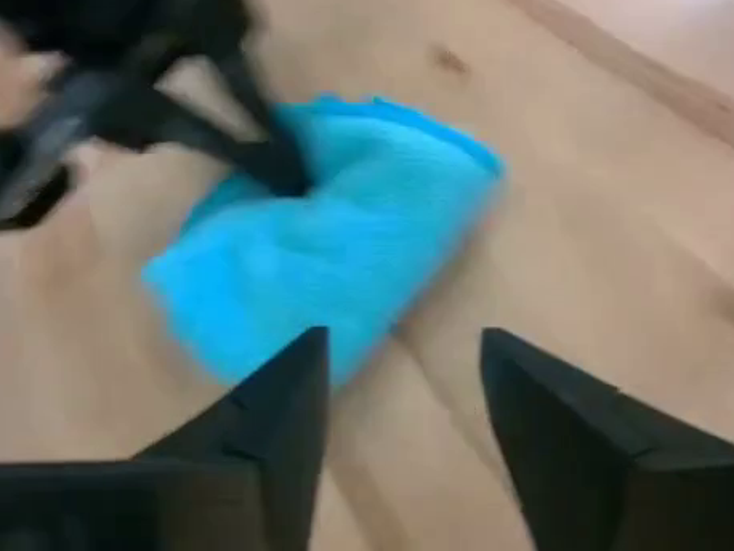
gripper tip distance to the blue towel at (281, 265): 8.5 cm
